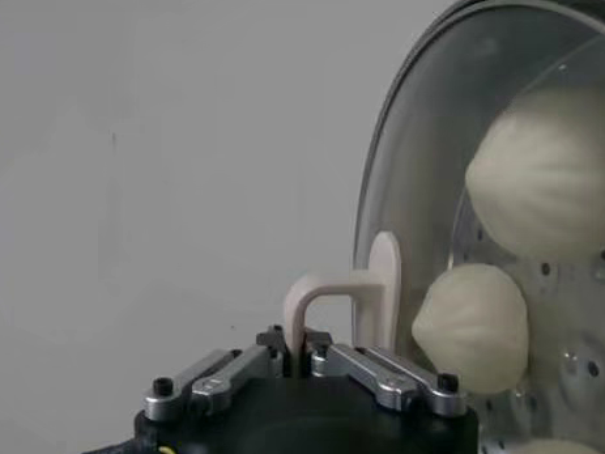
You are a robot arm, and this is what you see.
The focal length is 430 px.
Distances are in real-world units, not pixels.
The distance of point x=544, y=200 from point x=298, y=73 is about 0.369 meters.
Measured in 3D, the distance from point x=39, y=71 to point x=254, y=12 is 0.250 meters.
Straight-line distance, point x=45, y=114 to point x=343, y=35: 0.350 meters.
